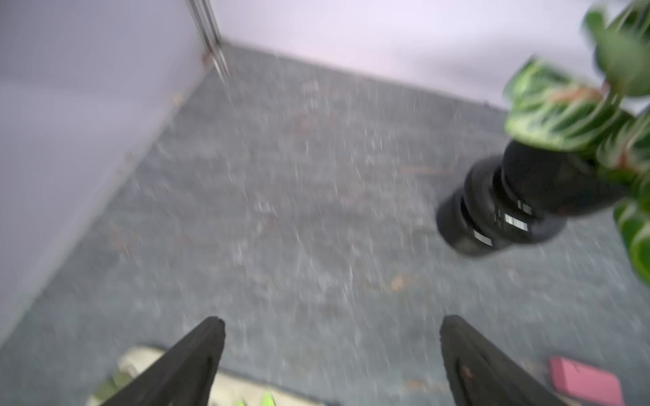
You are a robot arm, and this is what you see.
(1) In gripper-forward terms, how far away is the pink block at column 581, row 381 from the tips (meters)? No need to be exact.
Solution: 0.07 m
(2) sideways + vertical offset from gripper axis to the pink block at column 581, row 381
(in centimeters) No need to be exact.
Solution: 27 cm to the right, 18 cm down
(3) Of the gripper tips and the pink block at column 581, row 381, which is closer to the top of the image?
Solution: the gripper tips
